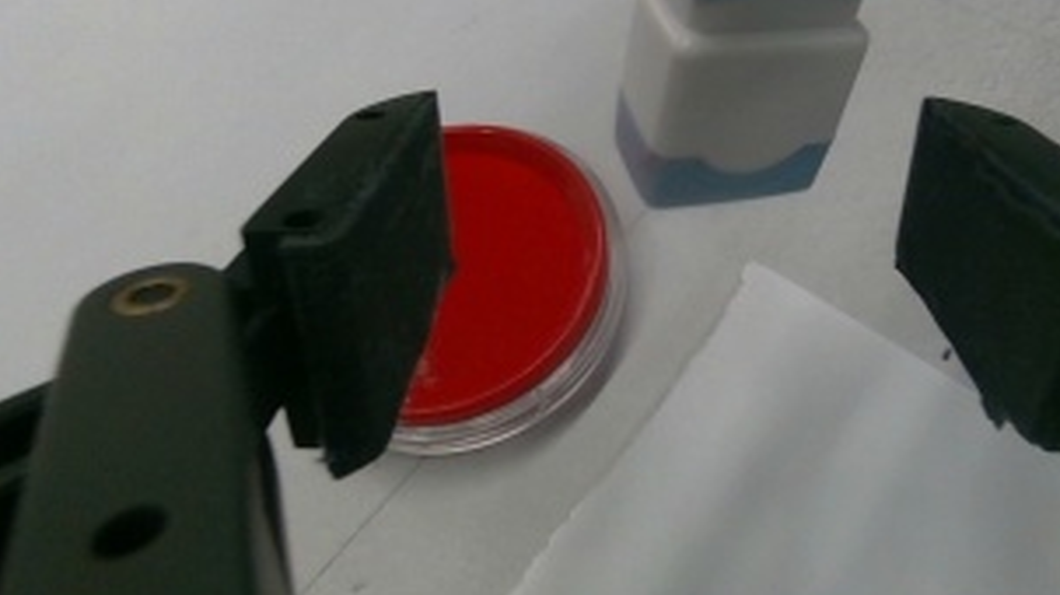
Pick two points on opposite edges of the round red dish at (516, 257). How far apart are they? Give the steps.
Physical size ≈ 7.0 cm
Edge pixels: (496, 443), (547, 143)
Apparent size = sqrt((547 - 496)^2 + (443 - 143)^2) = 304 px
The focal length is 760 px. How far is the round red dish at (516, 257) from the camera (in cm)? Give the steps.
Depth = focal length * physical size / apparent size = 760 * 7.0 / 304 = 17.5 cm
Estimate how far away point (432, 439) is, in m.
0.154
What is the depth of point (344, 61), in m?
0.232
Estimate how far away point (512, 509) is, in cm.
15.4
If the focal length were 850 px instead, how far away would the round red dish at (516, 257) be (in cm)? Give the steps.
Depth = focal length * physical size / apparent size = 850 * 7.0 / 304 = 19.6 cm
